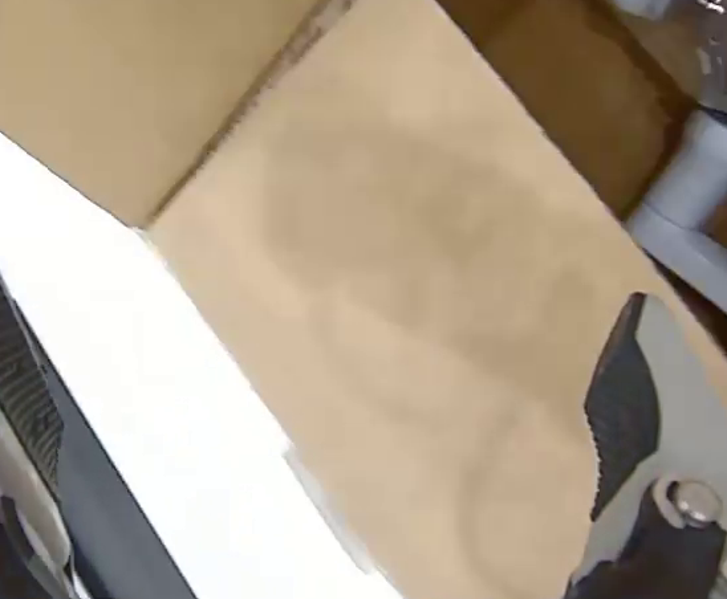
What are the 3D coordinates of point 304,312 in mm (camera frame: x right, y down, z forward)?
(-18, 4, 194)

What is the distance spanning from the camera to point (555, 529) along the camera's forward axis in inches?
7.31

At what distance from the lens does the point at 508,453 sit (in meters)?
0.18

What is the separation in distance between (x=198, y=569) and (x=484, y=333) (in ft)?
1.55

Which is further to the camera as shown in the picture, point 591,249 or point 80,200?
point 80,200

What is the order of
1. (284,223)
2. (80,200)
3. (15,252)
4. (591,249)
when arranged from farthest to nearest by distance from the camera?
(15,252)
(80,200)
(284,223)
(591,249)

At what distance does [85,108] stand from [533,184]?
13.2 centimetres

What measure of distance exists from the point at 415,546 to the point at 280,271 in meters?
0.10

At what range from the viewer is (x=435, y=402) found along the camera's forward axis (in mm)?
186

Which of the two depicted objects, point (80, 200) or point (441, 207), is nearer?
point (441, 207)

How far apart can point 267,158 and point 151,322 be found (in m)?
0.33

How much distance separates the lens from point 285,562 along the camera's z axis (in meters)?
0.49

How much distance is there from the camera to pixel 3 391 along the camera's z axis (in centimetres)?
9.3

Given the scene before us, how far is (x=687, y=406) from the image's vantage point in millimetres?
102

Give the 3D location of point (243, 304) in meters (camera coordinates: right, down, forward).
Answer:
(-0.039, 0.002, 0.203)

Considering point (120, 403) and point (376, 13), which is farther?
point (120, 403)

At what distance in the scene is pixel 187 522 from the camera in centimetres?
53.5

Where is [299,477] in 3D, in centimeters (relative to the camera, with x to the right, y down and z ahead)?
(-4.5, 12.3, 44.7)

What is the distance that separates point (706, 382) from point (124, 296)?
1.462ft

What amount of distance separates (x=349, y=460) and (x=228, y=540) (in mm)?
358

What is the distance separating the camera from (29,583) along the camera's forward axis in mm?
66

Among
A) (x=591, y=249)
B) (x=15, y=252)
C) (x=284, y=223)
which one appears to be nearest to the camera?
(x=591, y=249)

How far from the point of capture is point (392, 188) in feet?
0.56
